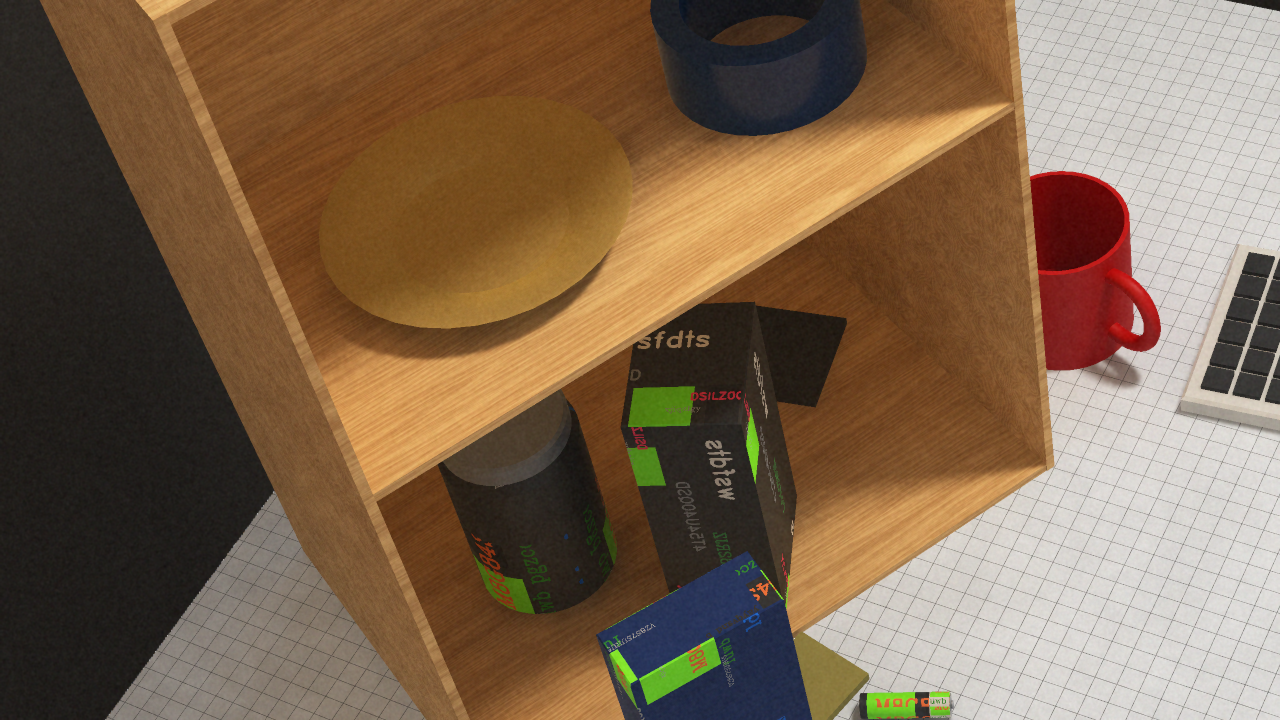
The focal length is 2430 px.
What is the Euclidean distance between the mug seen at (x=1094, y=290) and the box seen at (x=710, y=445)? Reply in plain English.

About 0.29 m.

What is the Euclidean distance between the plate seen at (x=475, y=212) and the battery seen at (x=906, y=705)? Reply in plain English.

About 0.37 m.

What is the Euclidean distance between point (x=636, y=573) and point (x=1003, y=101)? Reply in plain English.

About 0.38 m.

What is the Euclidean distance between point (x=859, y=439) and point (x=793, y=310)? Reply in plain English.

About 0.12 m.

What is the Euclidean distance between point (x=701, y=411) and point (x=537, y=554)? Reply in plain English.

About 0.16 m.

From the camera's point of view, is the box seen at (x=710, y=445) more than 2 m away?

no

